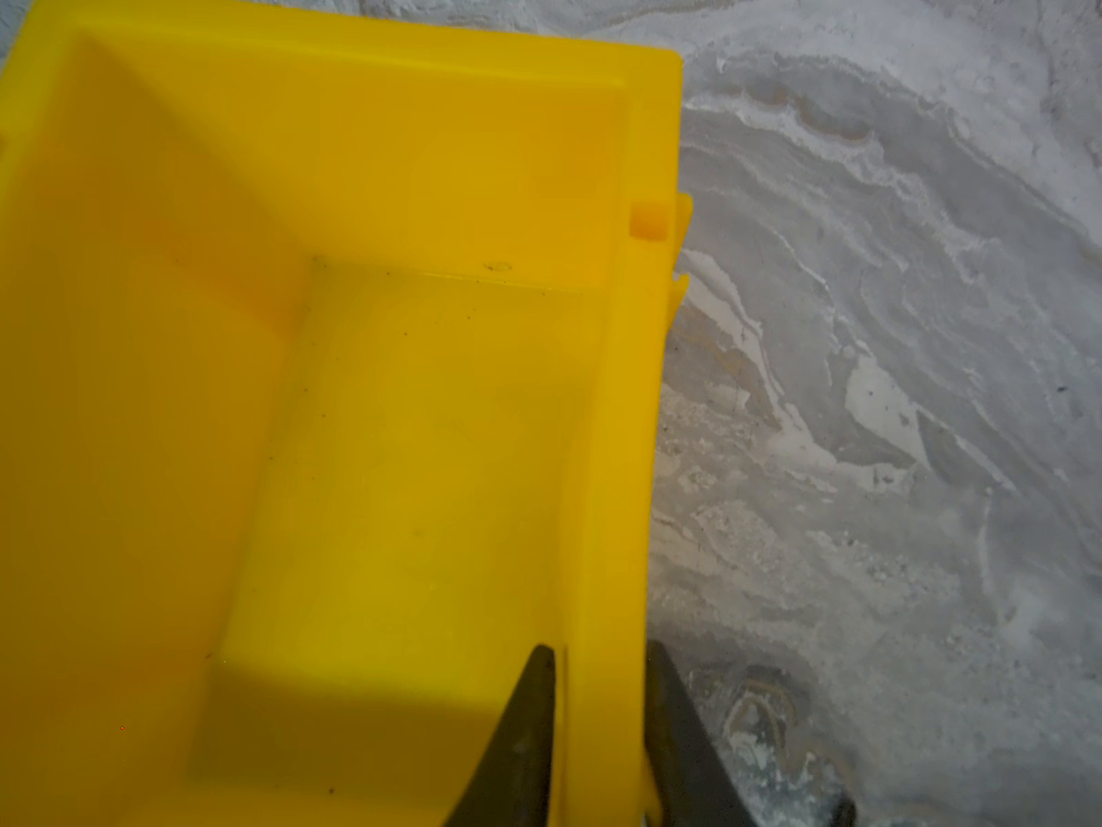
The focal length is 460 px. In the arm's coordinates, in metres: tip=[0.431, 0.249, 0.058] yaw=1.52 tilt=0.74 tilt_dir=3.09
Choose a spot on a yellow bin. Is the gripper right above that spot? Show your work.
Yellow bin: at (322, 236)
Going straight down, the gripper lands at: (592, 669)
Gap right in the image ~ -0.082 m
Gap up in the image ~ 0.107 m
Image right, in the arm's axes = (cos(yaw), sin(yaw)) = (cos(1.52), sin(1.52)) = (0.051, 0.999)
Image up, in the arm's axes = (-sin(yaw), cos(yaw)) = (-0.999, 0.051)
Move = gap right * image right + gap up * image up = -0.082 * (0.051, 0.999) + 0.107 * (-0.999, 0.051) = (-0.111, -0.076) m
Goal = tip + move = (0.431, 0.249) + (-0.111, -0.076) = (0.320, 0.173) m
Distance to move = sqrt((-0.111)**2 + (-0.076)**2) = 0.135 m
Lined up (within 0.02 m)? 0.135 >= 0.02, so no
